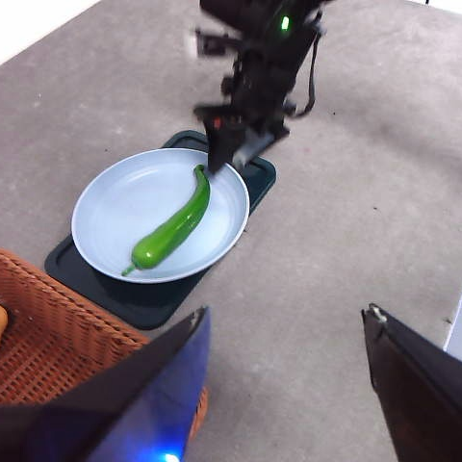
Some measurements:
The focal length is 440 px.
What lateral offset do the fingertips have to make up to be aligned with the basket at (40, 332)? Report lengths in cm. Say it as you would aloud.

left twenty-five centimetres

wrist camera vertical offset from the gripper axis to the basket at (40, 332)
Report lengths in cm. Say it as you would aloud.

down eighteen centimetres

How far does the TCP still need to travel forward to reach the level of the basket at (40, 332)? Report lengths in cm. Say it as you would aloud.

twenty-six centimetres

